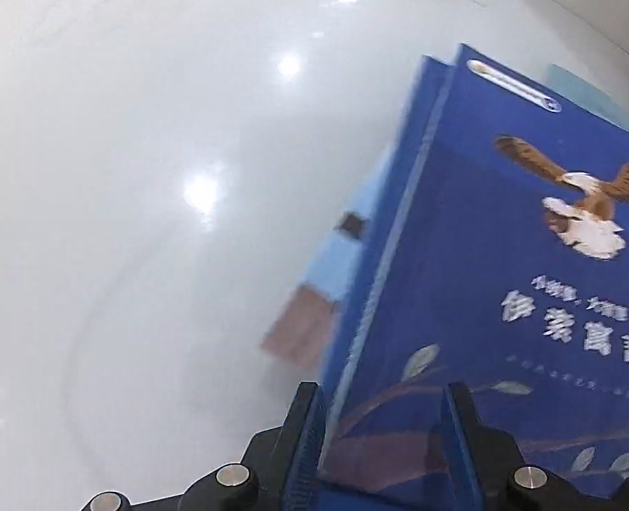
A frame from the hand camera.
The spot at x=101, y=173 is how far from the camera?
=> roughly 15 cm
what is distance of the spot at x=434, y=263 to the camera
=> roughly 13 cm
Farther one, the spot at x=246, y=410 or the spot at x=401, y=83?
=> the spot at x=401, y=83
